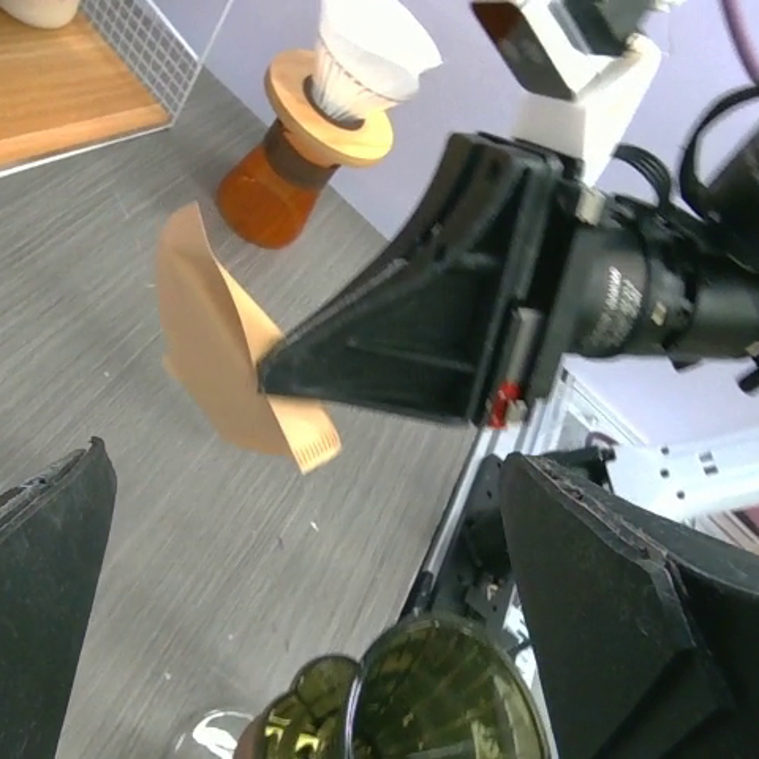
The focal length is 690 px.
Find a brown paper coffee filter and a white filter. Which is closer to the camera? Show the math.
Brown paper coffee filter: at (219, 328), depth: about 25.1 cm
White filter: at (377, 51), depth: about 48.6 cm
Comparison: 25.1 < 48.6
Answer: brown paper coffee filter
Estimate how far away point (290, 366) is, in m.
0.25
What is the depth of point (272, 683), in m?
0.46
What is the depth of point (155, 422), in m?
0.50
